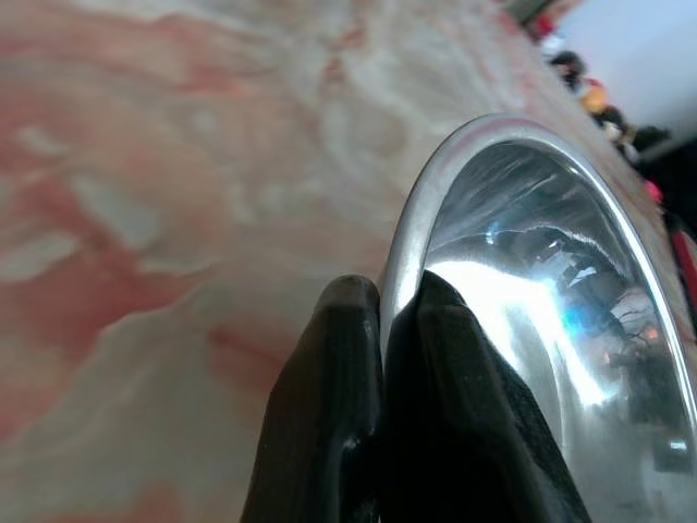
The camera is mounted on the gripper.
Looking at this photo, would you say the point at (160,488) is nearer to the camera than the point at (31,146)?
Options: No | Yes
Yes

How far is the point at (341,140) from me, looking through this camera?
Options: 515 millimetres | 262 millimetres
262 millimetres

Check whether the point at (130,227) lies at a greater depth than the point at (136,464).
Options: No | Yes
Yes

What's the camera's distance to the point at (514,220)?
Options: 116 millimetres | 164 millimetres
164 millimetres

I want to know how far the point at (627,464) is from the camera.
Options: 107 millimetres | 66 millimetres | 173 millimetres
173 millimetres

